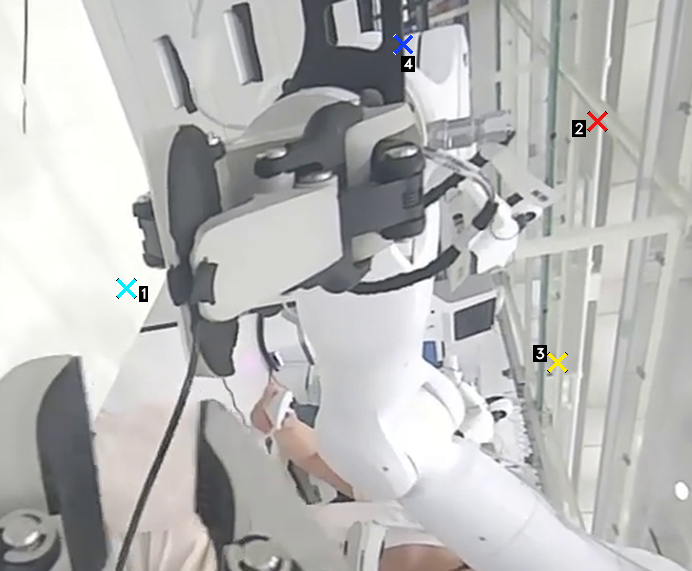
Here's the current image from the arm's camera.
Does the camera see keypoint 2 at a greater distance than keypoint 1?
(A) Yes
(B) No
A
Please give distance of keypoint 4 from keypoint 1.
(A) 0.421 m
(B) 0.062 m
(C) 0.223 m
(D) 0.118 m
A
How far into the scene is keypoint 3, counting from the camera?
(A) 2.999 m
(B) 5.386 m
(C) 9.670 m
B
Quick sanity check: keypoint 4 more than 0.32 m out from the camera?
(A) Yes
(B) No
B
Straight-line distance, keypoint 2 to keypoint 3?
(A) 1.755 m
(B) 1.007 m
A
